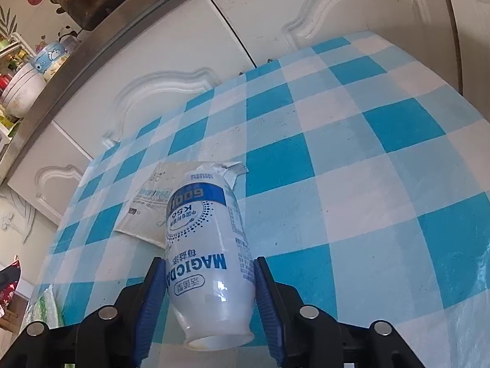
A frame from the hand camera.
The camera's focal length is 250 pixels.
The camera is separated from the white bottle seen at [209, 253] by 10.2 centimetres.
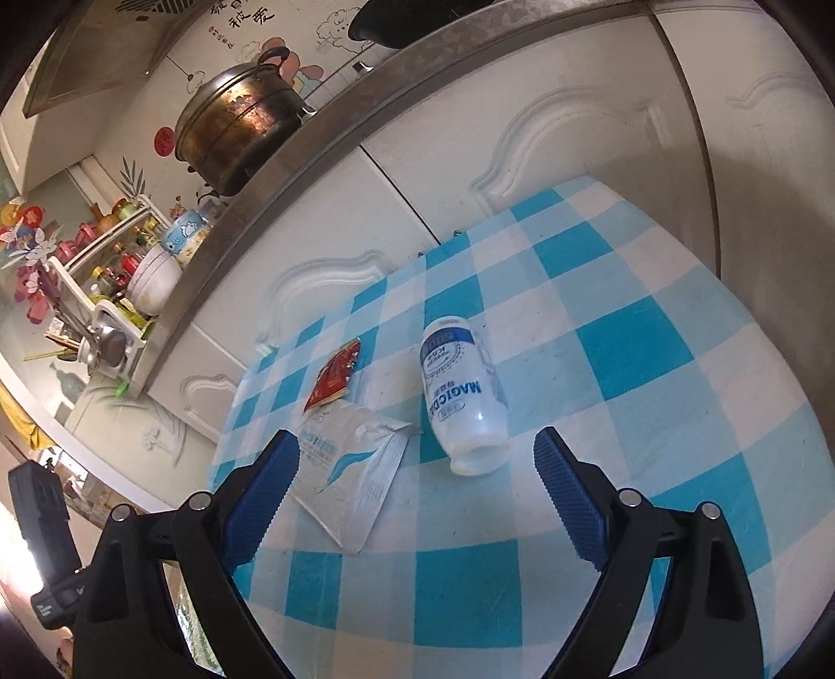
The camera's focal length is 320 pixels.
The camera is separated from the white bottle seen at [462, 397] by 15.0 centimetres.
